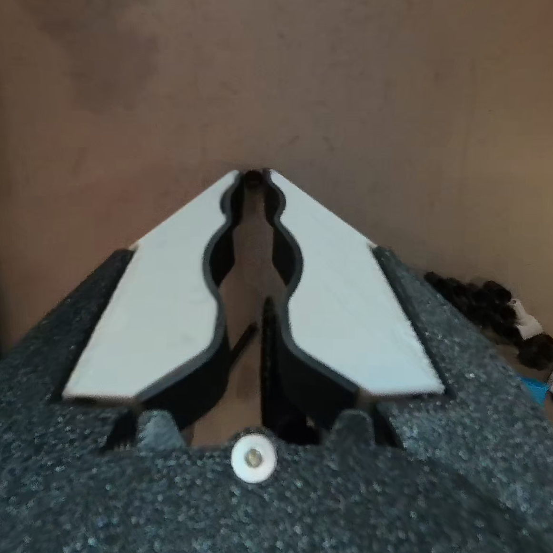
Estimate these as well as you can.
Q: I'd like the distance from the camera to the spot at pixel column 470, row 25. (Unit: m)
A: 0.132 m
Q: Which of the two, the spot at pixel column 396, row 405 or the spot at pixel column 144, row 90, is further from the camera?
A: the spot at pixel column 144, row 90
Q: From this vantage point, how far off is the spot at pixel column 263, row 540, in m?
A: 0.050 m
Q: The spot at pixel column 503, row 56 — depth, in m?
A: 0.136 m
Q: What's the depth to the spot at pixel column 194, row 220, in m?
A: 0.102 m
